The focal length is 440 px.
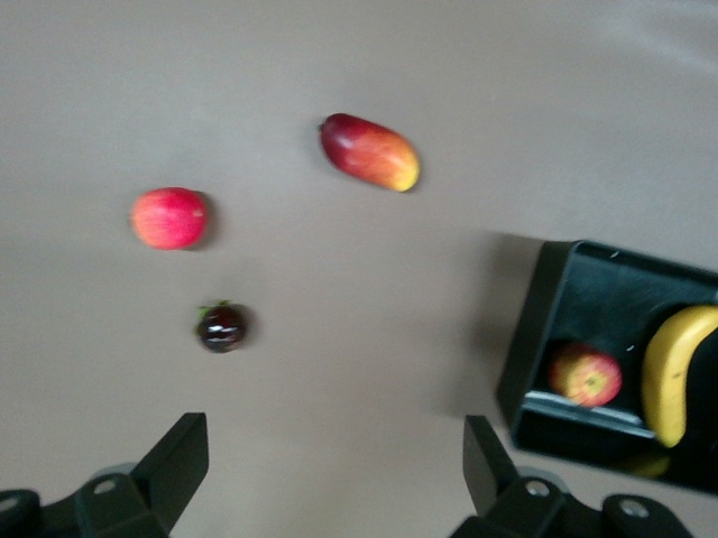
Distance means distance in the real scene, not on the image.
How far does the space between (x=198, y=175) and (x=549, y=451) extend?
52.7 cm

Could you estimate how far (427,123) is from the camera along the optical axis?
0.52 m

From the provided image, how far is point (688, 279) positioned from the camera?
536 millimetres

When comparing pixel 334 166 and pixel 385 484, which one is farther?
pixel 385 484

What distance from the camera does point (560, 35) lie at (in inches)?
19.46

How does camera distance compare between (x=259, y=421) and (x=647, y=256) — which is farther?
(x=259, y=421)

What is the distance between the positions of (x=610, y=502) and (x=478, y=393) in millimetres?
500

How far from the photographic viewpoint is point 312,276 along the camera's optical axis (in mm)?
553

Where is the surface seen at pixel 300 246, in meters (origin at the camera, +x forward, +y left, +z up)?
(0.546, 0.078, 0.035)

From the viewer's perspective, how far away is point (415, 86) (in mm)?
509

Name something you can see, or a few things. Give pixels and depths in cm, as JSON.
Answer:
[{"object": "plum", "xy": [221, 327], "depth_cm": 52.0}]

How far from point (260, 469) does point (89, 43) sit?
0.58m

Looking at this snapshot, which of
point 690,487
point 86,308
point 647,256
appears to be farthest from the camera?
point 86,308

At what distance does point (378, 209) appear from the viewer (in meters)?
0.54

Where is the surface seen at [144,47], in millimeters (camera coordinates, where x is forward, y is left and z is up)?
(511, 259, 268)

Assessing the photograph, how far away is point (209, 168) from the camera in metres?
0.53

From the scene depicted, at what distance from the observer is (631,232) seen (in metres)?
0.53

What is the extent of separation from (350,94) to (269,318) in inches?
11.63
